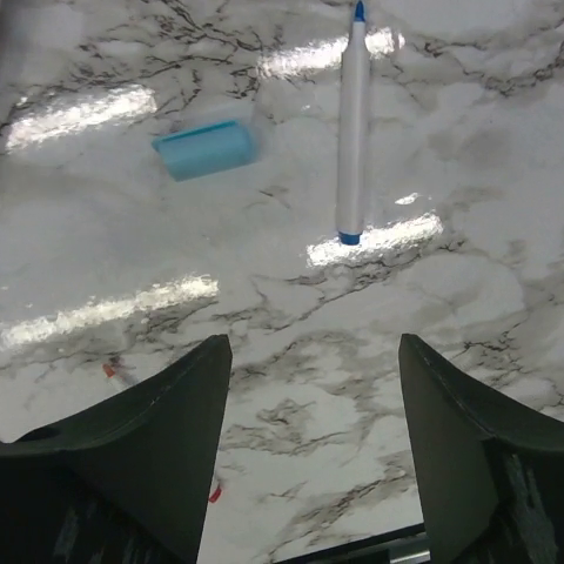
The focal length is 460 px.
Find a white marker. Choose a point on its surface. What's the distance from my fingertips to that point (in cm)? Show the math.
Where the fingertips would meet: at (313, 345), depth ≈ 14.9 cm
White marker: at (356, 58), depth ≈ 21.5 cm
Ahead = object depth - fingertip depth = 21.5 - 14.9 = 6.6 cm
Right of the fingertips ≈ 1.8 cm
Down from the fingertips ≈ -12.6 cm
Straight-line distance = √(ahead² + right² + down²) = √(6.6² + 1.8² + (-12.6)²) = 14.3 cm
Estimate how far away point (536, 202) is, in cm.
25.5
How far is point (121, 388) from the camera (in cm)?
26.3
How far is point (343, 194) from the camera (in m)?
0.239
